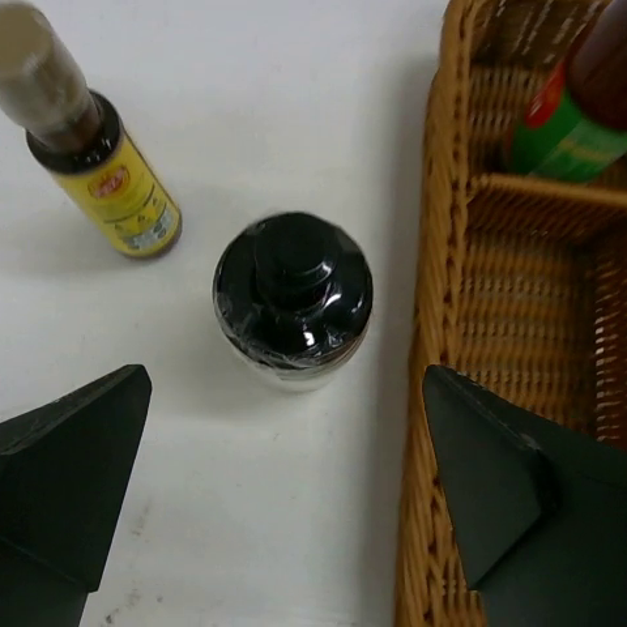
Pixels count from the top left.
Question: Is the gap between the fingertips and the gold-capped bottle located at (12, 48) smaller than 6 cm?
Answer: no

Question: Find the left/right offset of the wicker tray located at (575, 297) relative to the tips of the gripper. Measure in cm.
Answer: right: 15.9

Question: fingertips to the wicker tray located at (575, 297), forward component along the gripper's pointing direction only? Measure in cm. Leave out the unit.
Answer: 10.8

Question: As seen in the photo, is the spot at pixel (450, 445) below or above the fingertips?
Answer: below

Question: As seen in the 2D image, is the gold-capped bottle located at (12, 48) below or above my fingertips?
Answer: above

